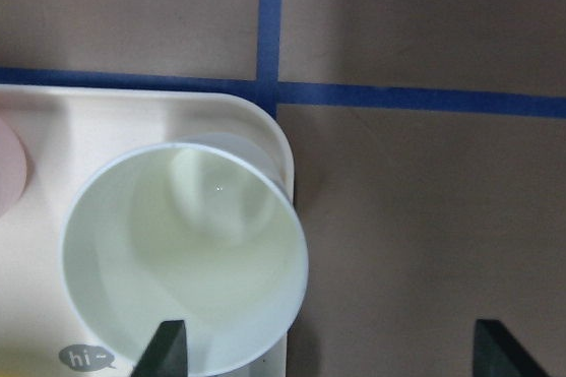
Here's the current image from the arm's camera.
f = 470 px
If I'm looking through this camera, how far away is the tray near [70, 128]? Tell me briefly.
I'd say 21.7 centimeters.
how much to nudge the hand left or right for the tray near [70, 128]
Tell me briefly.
Maybe 11.8 centimeters to the left.
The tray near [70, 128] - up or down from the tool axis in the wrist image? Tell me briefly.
Up, as the camera sees it.
